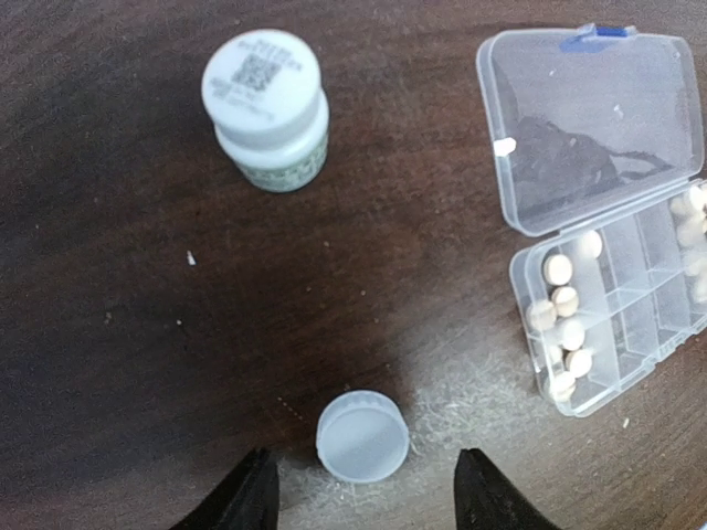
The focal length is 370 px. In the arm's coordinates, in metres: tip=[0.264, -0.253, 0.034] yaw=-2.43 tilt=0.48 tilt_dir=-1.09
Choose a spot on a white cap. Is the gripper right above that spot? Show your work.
White cap: at (361, 430)
Going straight down, the gripper lands at: (361, 447)
Error right in the image: about 0.000 m
Error up in the image: about 0.006 m
Image right, in the arm's axes = (cos(yaw), sin(yaw)) = (cos(-2.43), sin(-2.43)) = (-0.757, -0.653)
Image up, in the arm's axes = (-sin(yaw), cos(yaw)) = (0.653, -0.757)
Move = error right * image right + error up * image up = 0.000 * (-0.757, -0.653) + 0.006 * (0.653, -0.757) = (0.004, -0.005) m
Target = tip + move = (0.264, -0.253) + (0.004, -0.005) = (0.268, -0.258) m
Distance to move = sqrt(0.004^2 + (-0.005)^2) = 0.006 m
Lined up (within 0.02 m)? 0.006 < 0.02, so yes
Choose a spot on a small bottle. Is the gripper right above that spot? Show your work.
Small bottle: at (263, 98)
Going straight down, the gripper lands at: (361, 447)
Error right in the image: about -0.025 m
Error up in the image: about 0.087 m
Image right, in the arm's axes = (cos(yaw), sin(yaw)) = (cos(-2.43), sin(-2.43)) = (-0.757, -0.653)
Image up, in the arm's axes = (-sin(yaw), cos(yaw)) = (0.653, -0.757)
Move = error right * image right + error up * image up = -0.025 * (-0.757, -0.653) + 0.087 * (0.653, -0.757) = (0.076, -0.050) m
Target = tip + move = (0.264, -0.253) + (0.076, -0.050) = (0.340, -0.303) m
Distance to move = sqrt(0.076^2 + (-0.050)^2) = 0.091 m
Lined up (within 0.02 m)? 0.091 >= 0.02, so no
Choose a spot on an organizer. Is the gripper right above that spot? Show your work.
Organizer: at (594, 115)
Going straight down, the gripper lands at: (361, 447)
Error right in the image: about 0.103 m
Error up in the image: about 0.126 m
Image right, in the arm's axes = (cos(yaw), sin(yaw)) = (cos(-2.43), sin(-2.43)) = (-0.757, -0.653)
Image up, in the arm's axes = (-sin(yaw), cos(yaw)) = (0.653, -0.757)
Move = error right * image right + error up * image up = 0.103 * (-0.757, -0.653) + 0.126 * (0.653, -0.757) = (0.004, -0.163) m
Target = tip + move = (0.264, -0.253) + (0.004, -0.163) = (0.268, -0.416) m
Distance to move = sqrt(0.004^2 + (-0.163)^2) = 0.163 m
Lined up (within 0.02 m)? 0.163 >= 0.02, so no
